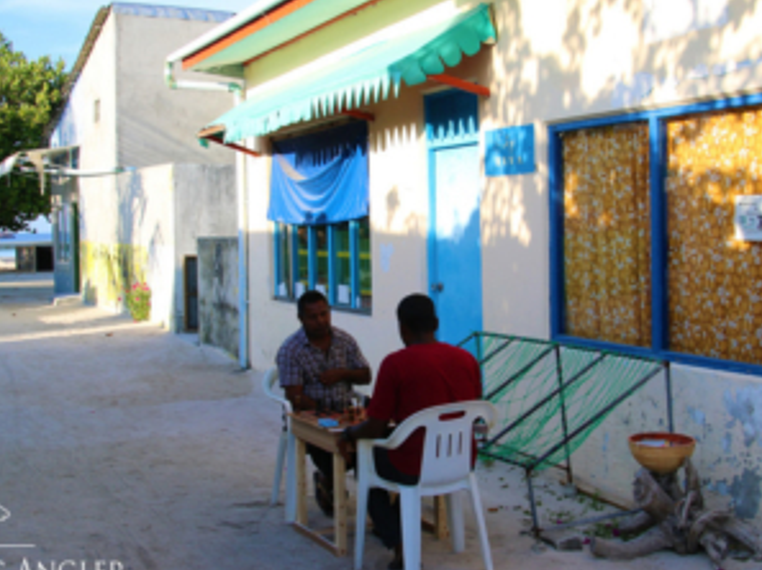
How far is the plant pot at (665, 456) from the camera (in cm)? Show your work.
Edge pixels: (628, 445), (694, 450)
Real size ≈ 33.8 cm
Size in pixels = sqrt((694 - 628)^2 + (450 - 445)^2) = 66 px
Focal length ≈ 940 px
Distance from the camera = focal length * real size / size in pixels = 940 * 33.8 / 66 = 481.4 cm
